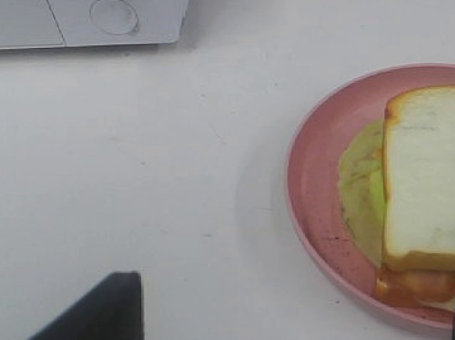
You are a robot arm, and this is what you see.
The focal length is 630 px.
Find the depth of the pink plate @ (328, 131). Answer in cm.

45.4

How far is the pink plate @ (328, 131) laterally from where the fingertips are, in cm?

right by 2.8

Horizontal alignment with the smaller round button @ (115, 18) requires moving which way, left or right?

left

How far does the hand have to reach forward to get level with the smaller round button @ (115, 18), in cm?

40.3

